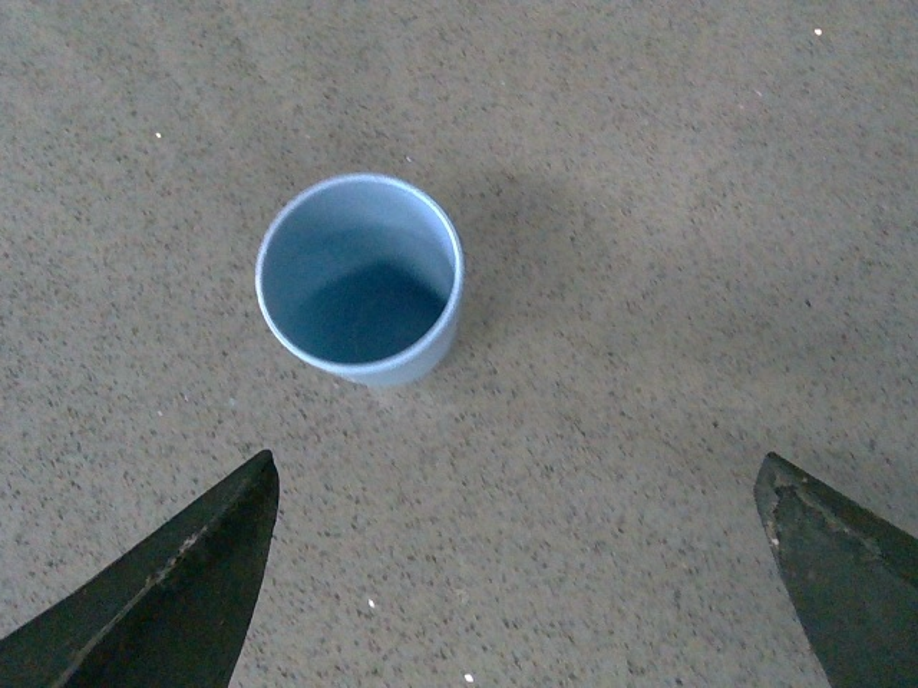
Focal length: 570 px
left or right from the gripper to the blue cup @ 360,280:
Left
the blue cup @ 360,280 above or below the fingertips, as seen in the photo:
Above
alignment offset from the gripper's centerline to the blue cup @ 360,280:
0.059 metres to the left / 0.047 metres down
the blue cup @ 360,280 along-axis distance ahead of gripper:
0.198 metres
